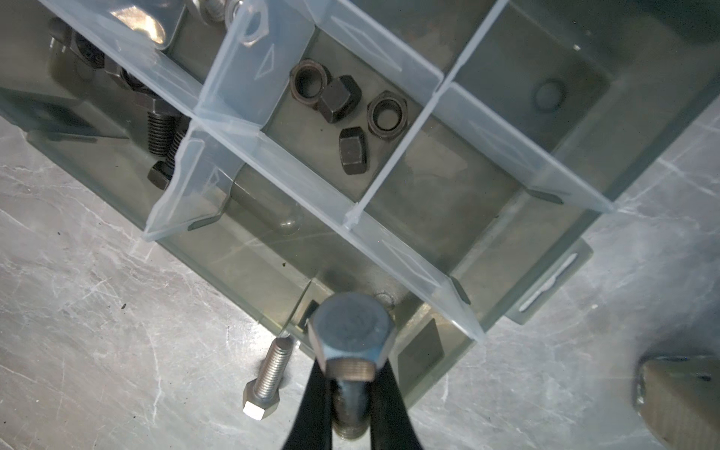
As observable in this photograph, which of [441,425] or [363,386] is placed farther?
[441,425]

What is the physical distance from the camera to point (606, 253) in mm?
142

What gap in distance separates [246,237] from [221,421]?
0.159 metres

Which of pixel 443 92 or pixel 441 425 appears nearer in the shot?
pixel 443 92

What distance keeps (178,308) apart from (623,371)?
11.91 inches

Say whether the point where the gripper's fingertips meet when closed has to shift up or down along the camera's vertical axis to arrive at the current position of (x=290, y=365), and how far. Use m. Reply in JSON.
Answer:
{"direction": "down", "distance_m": 0.053}

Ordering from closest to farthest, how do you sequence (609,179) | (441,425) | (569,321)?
1. (609,179)
2. (569,321)
3. (441,425)

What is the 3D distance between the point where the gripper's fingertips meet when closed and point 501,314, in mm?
66

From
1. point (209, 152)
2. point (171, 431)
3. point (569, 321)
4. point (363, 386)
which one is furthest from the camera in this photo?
point (171, 431)

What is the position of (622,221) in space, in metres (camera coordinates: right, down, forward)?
(0.148, 0.001, 0.138)

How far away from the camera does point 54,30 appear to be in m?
0.145

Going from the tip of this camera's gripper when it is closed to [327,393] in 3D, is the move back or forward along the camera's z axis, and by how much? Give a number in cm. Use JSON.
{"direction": "back", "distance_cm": 2.7}

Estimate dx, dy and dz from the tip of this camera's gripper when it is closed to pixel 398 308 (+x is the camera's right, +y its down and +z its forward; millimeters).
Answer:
(31, 4, 70)

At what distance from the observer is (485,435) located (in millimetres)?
177

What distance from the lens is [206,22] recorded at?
5.25 inches

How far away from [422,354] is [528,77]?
14.6cm

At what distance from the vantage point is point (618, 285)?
145 mm

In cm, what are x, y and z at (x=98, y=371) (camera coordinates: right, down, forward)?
(-22.3, 12.6, 22.1)

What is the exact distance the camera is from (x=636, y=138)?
0.097m

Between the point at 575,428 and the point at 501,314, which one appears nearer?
the point at 501,314

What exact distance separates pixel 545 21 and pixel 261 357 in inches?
10.16

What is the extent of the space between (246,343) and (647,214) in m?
0.262

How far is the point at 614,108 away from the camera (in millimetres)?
118

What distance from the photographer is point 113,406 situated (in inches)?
8.96

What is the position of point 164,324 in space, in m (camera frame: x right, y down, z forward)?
(-0.148, 0.079, 0.199)

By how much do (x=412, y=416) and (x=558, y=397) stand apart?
9.6 centimetres

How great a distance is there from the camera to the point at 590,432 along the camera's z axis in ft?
0.542
